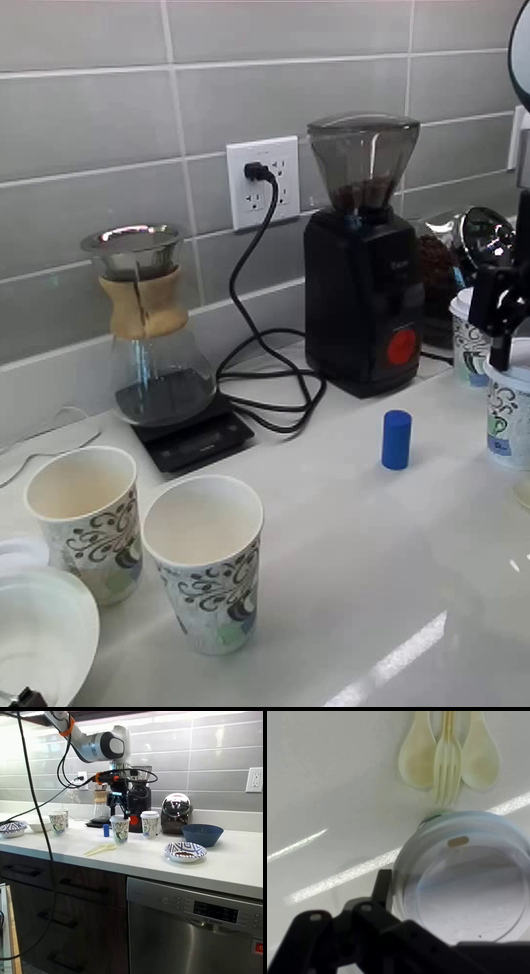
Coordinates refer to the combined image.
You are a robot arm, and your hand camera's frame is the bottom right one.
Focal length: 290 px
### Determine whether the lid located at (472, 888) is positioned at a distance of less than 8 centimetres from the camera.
nope

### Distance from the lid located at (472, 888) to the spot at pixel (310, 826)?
roughly 18.1 centimetres

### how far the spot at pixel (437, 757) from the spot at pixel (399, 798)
~5.0 centimetres

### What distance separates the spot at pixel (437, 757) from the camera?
Somewhere near 24.3 centimetres.

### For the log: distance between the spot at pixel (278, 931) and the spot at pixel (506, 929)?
About 24.7 centimetres apart.

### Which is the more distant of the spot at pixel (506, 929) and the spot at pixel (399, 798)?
The spot at pixel (399, 798), by depth.

